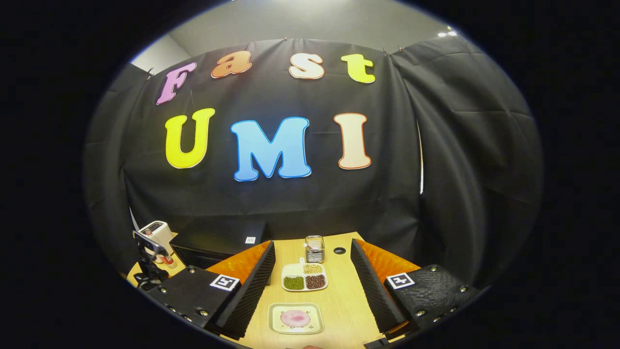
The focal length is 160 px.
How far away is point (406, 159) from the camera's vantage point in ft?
2.28

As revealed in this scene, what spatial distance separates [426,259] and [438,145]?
2.325ft

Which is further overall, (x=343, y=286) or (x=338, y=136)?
(x=338, y=136)

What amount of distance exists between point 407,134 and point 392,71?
494 mm

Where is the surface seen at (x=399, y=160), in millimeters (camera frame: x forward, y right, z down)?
(702, 459, -100)

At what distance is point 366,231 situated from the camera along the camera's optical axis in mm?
775

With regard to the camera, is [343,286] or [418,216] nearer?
[343,286]

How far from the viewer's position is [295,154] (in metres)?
0.66

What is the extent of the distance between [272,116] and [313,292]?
0.79 meters

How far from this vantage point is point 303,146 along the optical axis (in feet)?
2.18

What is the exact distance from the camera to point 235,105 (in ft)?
1.91

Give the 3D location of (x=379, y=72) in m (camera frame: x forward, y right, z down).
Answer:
(0.650, 0.410, -0.712)

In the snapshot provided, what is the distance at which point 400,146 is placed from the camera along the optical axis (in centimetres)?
69.4

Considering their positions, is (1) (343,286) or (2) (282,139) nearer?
(1) (343,286)

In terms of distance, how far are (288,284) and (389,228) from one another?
24.39 inches

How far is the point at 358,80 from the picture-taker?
0.65 meters

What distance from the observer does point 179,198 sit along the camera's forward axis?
1.911 ft
